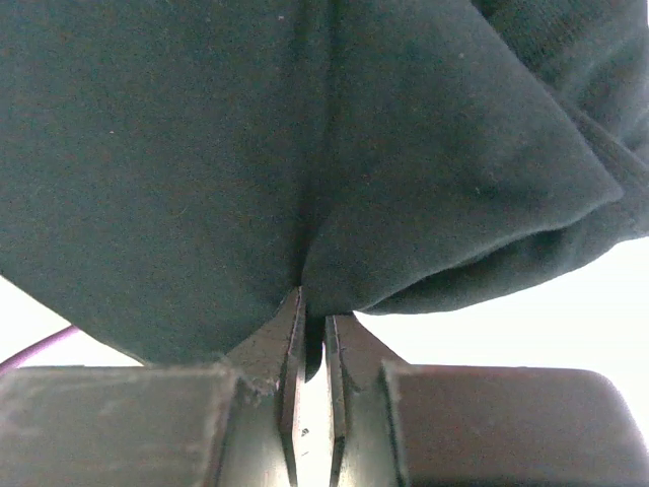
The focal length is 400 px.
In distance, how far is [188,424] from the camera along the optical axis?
0.099ft

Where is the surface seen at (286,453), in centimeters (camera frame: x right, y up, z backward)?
(-0.6, -3.7, -6.9)

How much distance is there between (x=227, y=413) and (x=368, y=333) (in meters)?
0.061

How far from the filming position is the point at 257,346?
86 mm

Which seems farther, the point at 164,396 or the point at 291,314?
the point at 291,314

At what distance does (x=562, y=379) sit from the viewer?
0.033 m

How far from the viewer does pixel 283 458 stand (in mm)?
67

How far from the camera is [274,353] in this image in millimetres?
81

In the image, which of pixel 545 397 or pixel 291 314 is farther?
pixel 291 314

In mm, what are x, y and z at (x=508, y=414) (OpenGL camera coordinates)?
(15, -13, -31)

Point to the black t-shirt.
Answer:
(202, 152)

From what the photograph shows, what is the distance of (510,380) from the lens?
33mm

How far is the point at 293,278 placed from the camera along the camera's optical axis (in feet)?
0.513

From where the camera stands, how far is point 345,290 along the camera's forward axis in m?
0.126

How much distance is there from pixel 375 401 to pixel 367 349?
0.144ft
